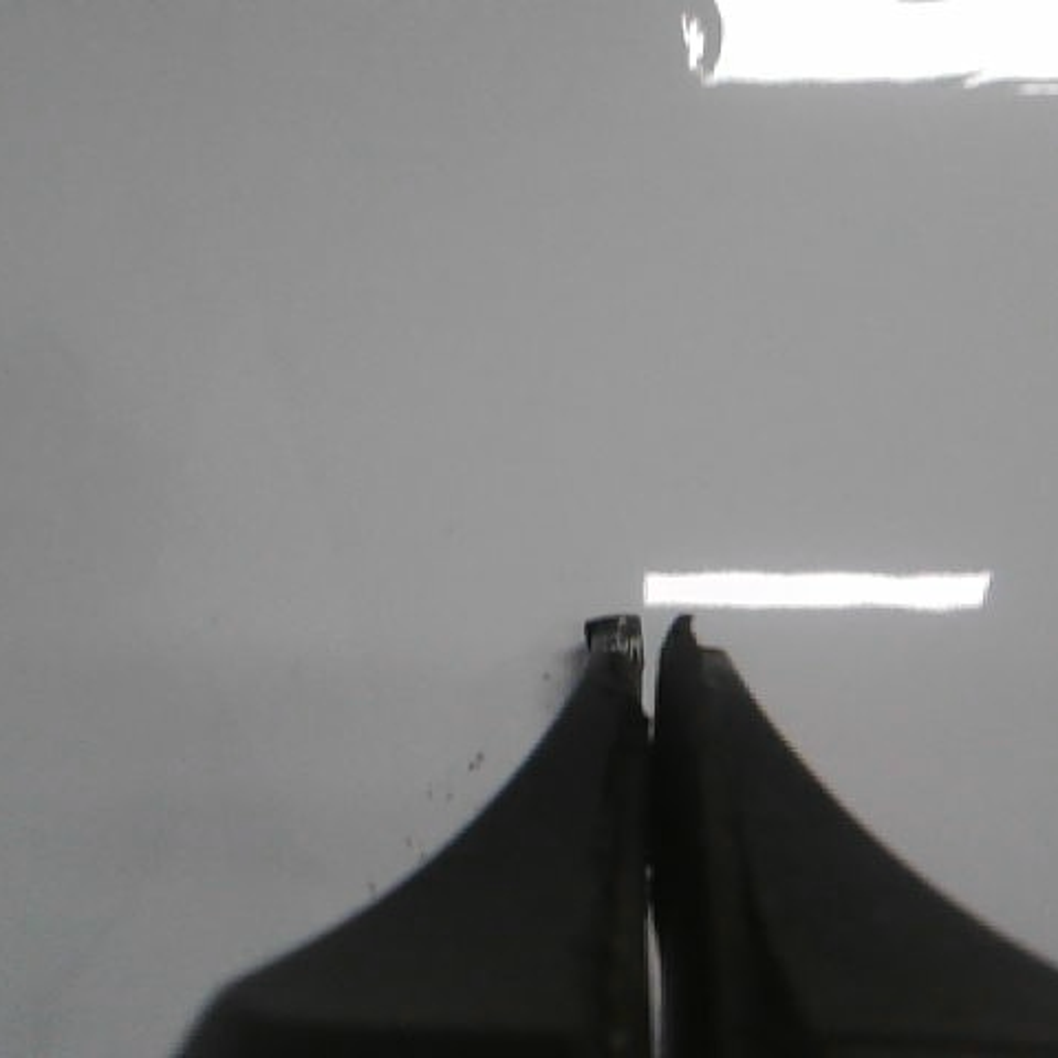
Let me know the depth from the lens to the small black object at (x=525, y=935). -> Around 6.5 cm.
